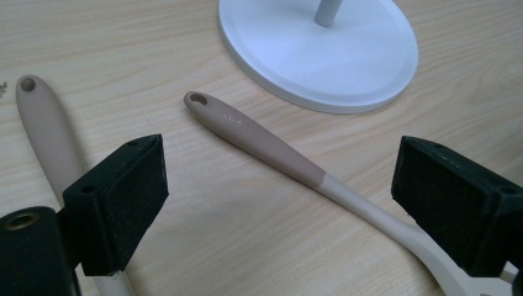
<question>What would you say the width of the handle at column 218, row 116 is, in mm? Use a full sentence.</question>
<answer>For the handle at column 218, row 116, the width is 21 mm.</answer>
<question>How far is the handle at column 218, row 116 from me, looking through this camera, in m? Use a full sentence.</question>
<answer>Measured from the camera, the handle at column 218, row 116 is 0.194 m away.</answer>
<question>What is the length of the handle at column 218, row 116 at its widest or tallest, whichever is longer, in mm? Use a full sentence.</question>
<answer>The longest side of the handle at column 218, row 116 is approximately 117 mm.</answer>
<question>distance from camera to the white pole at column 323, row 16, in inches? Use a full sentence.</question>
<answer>Seen from the camera, the white pole at column 323, row 16 lies at a depth of 10.1 in.</answer>
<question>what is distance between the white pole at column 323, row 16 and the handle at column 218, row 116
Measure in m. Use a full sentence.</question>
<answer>Measured point to point, the white pole at column 323, row 16 and the handle at column 218, row 116 are 0.153 m apart.</answer>
